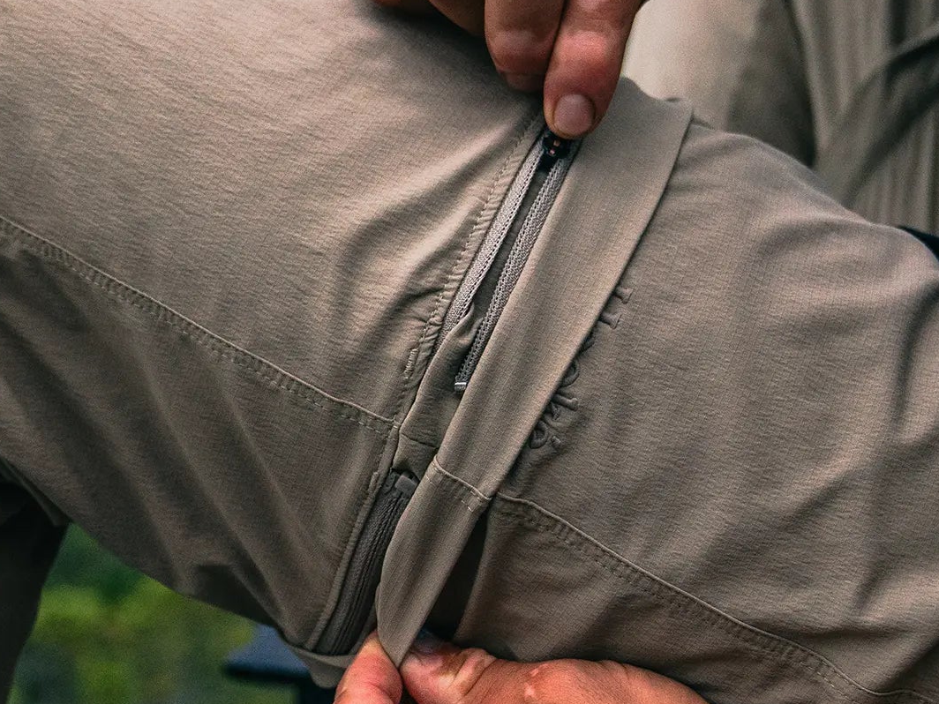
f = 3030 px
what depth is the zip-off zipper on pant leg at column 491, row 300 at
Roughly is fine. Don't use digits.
one hundred eighteen centimetres
